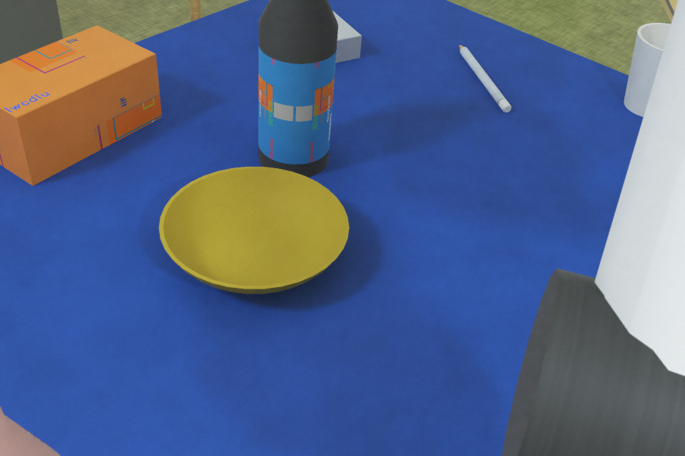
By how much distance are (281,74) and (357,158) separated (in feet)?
0.401

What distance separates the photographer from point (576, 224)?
2.073 feet

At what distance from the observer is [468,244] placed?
0.603 meters

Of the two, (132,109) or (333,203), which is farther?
(132,109)

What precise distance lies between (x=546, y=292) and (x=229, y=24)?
0.643m

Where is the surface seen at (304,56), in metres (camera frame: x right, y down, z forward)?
(-0.028, -0.128, 0.577)

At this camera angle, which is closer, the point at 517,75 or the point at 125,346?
the point at 125,346

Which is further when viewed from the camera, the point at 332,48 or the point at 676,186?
the point at 332,48

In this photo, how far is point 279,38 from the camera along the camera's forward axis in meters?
0.570

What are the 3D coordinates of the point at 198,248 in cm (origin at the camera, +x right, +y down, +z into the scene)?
(-10.6, 1.5, 56.7)

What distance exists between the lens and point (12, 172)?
628 mm

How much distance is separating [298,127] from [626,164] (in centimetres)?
30.5

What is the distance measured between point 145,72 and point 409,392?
1.187ft

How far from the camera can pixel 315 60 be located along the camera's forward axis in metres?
0.582

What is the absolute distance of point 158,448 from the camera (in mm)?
447

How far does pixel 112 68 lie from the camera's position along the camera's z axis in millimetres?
639

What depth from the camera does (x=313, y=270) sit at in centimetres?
54.7

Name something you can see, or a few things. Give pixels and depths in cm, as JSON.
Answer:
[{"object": "box", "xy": [73, 101], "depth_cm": 61.3}]
